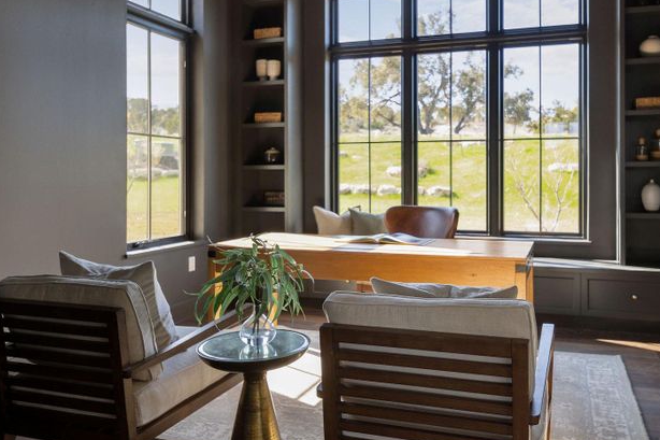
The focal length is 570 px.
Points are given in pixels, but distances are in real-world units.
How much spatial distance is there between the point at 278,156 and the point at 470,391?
12.7 feet

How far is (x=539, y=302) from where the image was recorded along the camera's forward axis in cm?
410

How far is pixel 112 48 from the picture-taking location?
12.5 ft

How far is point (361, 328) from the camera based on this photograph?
1586mm

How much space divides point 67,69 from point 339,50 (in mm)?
2367

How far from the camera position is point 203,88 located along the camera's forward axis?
4686mm

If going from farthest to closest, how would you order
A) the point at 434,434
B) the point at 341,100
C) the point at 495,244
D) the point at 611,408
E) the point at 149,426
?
the point at 341,100
the point at 495,244
the point at 611,408
the point at 149,426
the point at 434,434

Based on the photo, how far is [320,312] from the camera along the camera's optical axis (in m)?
4.70

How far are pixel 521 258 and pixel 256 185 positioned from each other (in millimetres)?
3018

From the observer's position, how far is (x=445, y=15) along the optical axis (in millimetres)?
4717

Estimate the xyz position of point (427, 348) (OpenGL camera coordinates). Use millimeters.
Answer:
(259, -338, -1512)

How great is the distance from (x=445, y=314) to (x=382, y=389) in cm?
30

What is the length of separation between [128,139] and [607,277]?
3.49 metres

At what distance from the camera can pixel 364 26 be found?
5.01 metres

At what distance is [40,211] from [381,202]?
2.66 m

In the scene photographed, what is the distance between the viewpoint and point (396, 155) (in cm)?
495

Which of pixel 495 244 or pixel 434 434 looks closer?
pixel 434 434

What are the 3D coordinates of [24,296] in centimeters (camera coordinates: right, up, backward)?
(-101, -25, -203)

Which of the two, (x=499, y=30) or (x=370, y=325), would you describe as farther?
(x=499, y=30)

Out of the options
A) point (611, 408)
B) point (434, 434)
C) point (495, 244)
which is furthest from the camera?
point (495, 244)

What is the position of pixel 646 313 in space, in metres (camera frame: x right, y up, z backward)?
(2.20, -0.65, -3.81)

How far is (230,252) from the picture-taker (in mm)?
1969

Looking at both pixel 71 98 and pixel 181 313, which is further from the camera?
pixel 181 313
